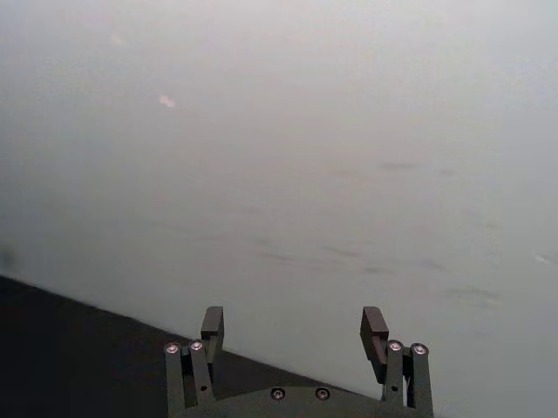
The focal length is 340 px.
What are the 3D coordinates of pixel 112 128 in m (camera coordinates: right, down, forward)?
(-0.254, -0.124, 0.524)

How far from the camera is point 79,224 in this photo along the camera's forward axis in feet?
1.998

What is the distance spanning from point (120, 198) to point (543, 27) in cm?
55.9

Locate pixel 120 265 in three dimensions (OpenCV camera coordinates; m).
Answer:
(-0.268, 0.096, 0.585)

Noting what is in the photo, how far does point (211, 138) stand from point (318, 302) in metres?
0.253

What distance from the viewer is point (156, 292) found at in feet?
1.838

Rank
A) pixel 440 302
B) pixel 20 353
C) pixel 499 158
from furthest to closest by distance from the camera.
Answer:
pixel 20 353
pixel 440 302
pixel 499 158

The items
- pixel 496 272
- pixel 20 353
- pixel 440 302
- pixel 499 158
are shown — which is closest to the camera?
pixel 499 158

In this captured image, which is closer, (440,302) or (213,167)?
(440,302)

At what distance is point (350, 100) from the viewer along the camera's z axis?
1.198 feet

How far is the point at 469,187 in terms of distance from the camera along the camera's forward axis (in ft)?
1.099

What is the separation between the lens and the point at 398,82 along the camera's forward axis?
0.341 meters

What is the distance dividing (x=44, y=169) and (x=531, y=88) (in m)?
0.722

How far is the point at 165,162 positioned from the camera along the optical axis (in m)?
0.494

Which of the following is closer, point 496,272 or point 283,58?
point 496,272

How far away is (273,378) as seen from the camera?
44.8cm

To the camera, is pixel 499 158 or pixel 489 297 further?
pixel 489 297

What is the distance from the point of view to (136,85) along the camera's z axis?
0.485 m

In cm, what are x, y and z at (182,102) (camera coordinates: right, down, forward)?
(-12.6, -14.3, 45.7)

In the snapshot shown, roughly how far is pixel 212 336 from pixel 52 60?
60.0 centimetres

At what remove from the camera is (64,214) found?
0.621m

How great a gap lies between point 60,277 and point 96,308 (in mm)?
121

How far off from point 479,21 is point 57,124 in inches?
24.17
